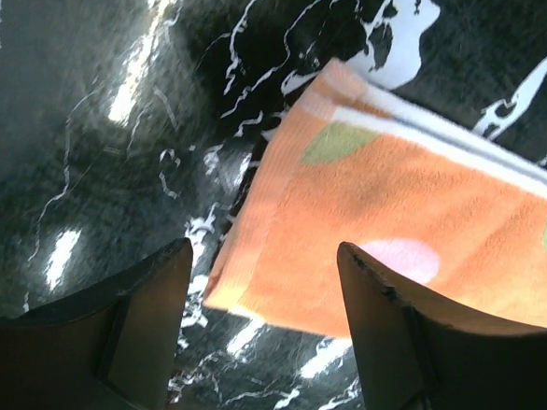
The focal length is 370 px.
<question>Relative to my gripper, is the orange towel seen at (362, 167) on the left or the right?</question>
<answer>right</answer>
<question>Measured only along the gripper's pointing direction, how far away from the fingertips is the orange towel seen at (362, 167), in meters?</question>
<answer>0.021</answer>
